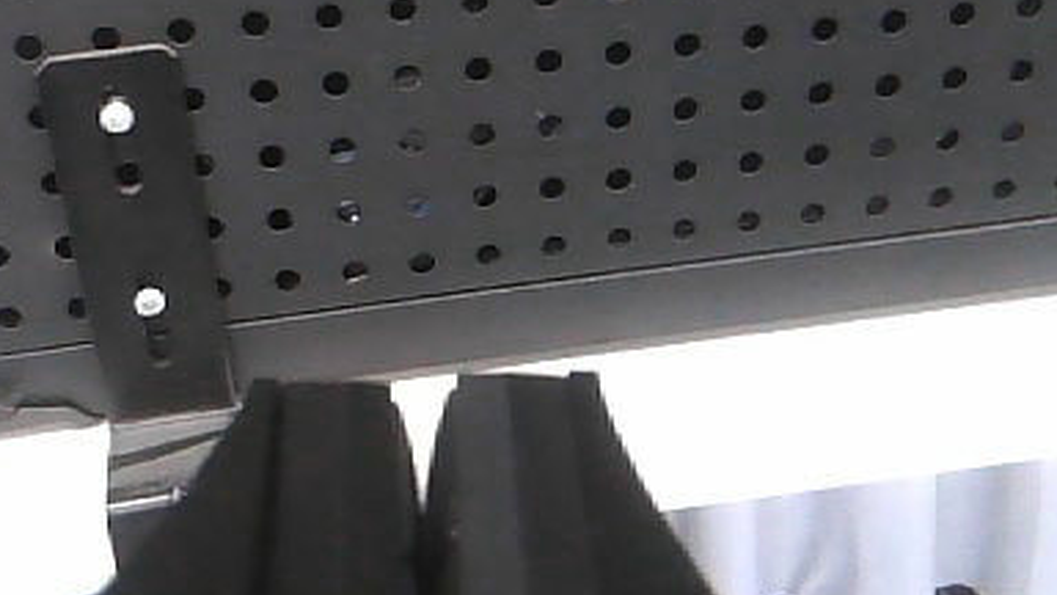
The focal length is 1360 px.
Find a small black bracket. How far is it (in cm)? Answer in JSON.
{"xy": [111, 106], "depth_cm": 29.2}
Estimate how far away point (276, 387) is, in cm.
10.8
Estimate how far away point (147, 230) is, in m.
0.305
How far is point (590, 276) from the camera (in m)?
0.328
